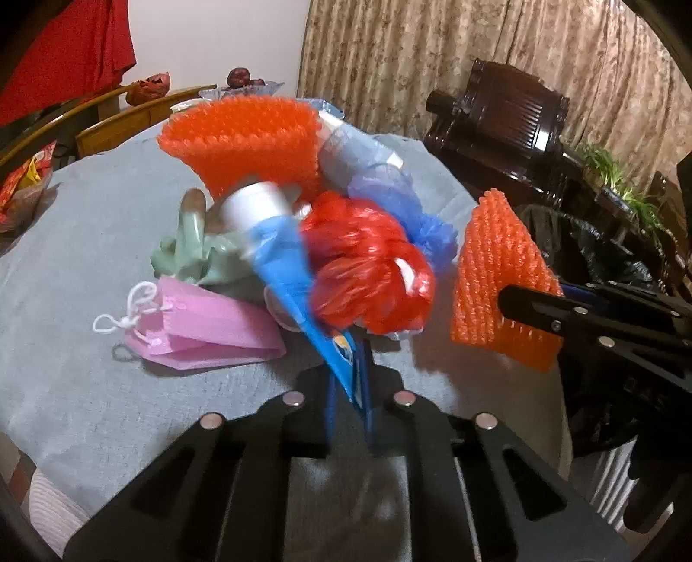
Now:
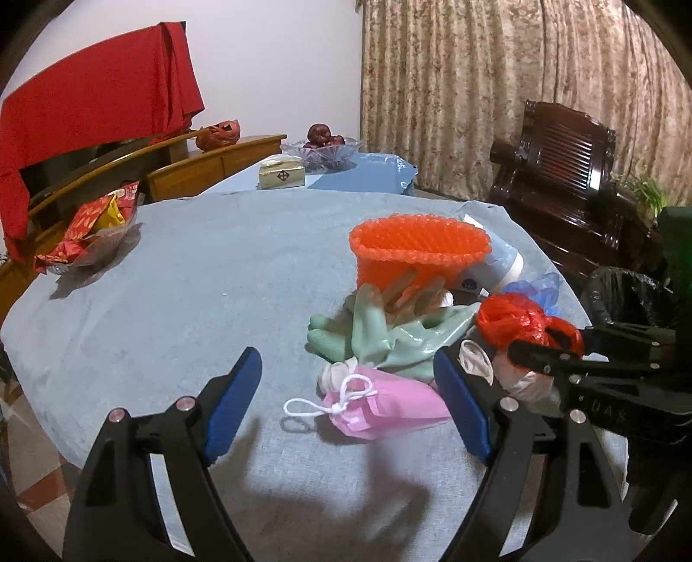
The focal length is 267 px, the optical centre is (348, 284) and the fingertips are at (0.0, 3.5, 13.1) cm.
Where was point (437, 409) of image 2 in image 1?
[261, 335]
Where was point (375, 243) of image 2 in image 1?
[184, 135]
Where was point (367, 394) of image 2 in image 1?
[162, 307]
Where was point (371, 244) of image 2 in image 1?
[180, 137]
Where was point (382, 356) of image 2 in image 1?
[199, 269]
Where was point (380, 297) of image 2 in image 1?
[200, 201]
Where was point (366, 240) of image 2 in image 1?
[175, 133]
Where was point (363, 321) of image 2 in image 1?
[182, 230]
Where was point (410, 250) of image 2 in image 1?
[220, 136]
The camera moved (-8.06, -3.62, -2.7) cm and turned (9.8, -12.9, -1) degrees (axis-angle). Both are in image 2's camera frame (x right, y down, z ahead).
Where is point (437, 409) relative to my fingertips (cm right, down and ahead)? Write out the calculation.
In image 1: (261, 335)
Lens distortion: too large to triangulate
Depth by eye ~ 16.8 cm
Right of the camera ~ 6.3 cm
Down from the camera ~ 8.9 cm
From the fingertips = (right, down, depth) - fingertips = (6.3, 8.9, 16.8) - (0.0, 3.5, 13.1) = (6.3, 5.4, 3.7) cm
Is that point where the fingertips would close? no
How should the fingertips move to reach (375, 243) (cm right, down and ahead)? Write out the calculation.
In image 1: (184, 135)
Lens distortion: too large to triangulate
Depth by eye ~ 16.4 cm
Right of the camera = (x - centre x) * depth / focal length = (375 - 348) * 16.4 / 267 = 1.7 cm
Down from the camera = (y - centre y) * depth / focal length = (243 - 284) * 16.4 / 267 = -2.5 cm
From the fingertips = (right, down, depth) - fingertips = (1.7, -2.5, 16.4) - (0.0, 3.5, 13.1) = (1.7, -6.0, 3.3) cm
Is that point where the fingertips would close? no
